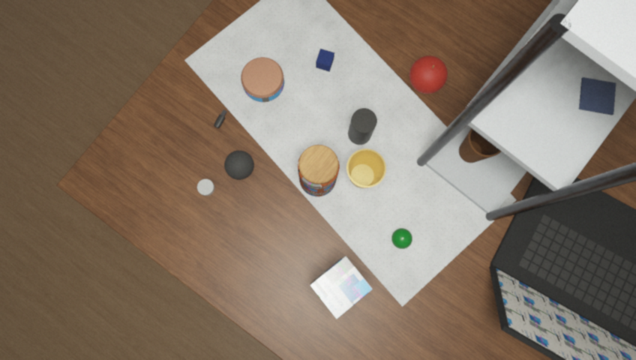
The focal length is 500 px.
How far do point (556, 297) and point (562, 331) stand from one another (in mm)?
126

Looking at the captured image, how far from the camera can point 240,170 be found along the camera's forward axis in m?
0.926

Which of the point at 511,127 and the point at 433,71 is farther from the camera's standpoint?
the point at 433,71

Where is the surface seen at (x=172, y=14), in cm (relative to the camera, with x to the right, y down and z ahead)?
(-55.8, -63.3, 190.3)

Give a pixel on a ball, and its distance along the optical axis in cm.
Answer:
(401, 238), 91.8 cm

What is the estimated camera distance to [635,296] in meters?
0.932

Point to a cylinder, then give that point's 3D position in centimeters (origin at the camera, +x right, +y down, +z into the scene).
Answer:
[361, 126], at (8.0, -9.7, 90.4)

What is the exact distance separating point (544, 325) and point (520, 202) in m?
0.203

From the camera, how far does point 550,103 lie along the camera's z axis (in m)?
0.710

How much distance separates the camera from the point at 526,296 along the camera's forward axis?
877 millimetres

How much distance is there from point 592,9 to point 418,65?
528 mm

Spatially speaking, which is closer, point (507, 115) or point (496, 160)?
point (507, 115)

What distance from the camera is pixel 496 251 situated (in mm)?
950

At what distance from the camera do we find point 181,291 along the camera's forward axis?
1718 millimetres

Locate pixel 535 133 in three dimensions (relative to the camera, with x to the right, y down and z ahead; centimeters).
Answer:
(30.7, -6.5, 70.1)

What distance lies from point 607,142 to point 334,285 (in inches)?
25.67

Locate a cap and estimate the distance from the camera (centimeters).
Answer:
[205,187], 95.8 centimeters

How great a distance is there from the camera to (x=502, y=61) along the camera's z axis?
3.372ft

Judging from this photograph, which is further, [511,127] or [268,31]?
[268,31]

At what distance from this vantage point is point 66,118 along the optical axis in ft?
5.983
